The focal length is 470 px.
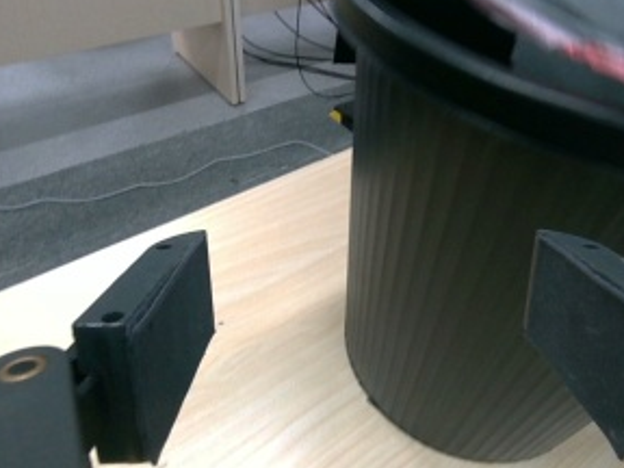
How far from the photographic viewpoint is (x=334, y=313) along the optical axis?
397 millimetres

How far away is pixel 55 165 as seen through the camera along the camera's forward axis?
1513 mm

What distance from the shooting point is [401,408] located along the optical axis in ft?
1.008

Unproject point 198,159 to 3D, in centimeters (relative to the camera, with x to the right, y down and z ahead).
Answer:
(-37.4, -24.8, 157.0)

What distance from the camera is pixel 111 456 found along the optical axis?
0.073 meters

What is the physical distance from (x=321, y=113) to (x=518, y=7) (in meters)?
1.718

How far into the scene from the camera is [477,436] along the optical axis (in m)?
0.282

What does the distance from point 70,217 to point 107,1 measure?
0.630m

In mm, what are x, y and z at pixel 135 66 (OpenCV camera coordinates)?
(-749, -716, 2015)

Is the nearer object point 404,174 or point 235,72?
point 404,174

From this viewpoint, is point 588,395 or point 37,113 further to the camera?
point 37,113

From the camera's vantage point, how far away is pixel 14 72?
6.314 feet

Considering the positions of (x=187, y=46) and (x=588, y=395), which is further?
(x=187, y=46)

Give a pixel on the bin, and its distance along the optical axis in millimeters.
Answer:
(477, 291), 197 millimeters

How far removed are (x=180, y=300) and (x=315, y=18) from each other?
2572 millimetres

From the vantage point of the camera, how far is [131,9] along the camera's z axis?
4.601 ft

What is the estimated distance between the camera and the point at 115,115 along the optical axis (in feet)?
5.706
